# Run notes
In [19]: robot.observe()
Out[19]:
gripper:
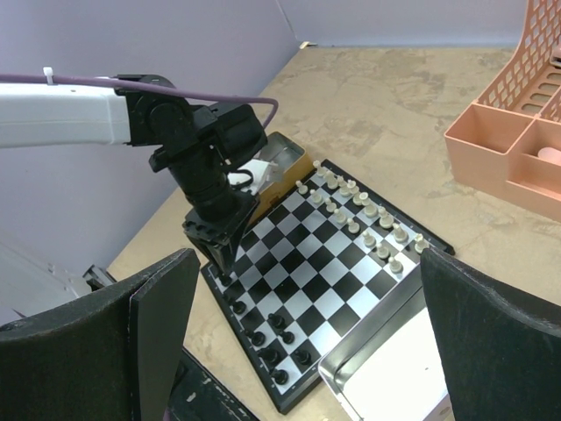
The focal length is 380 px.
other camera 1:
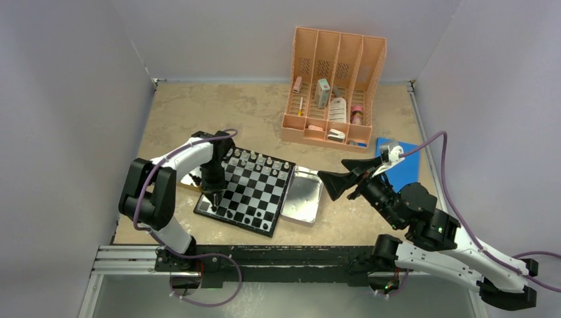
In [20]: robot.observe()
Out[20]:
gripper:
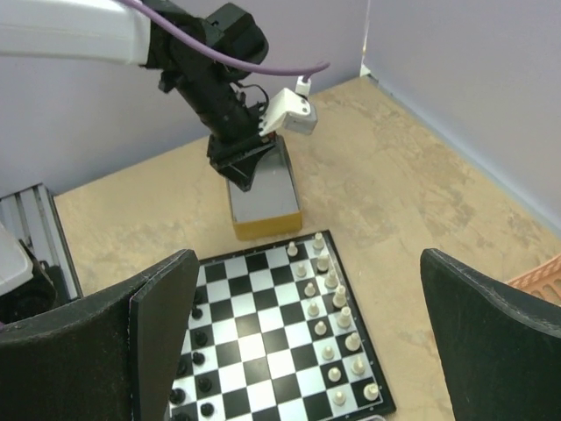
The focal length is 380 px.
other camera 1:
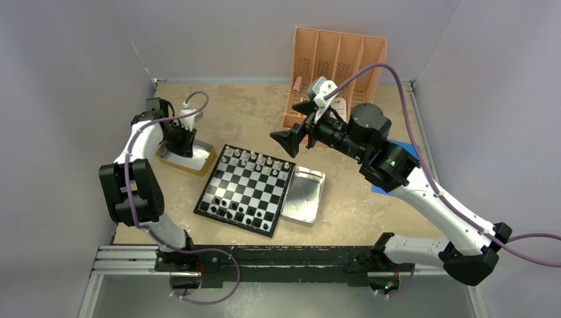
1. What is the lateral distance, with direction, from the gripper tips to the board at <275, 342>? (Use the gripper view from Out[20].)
Left 4.8 centimetres.
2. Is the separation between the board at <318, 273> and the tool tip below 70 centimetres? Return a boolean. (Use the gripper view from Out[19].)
True
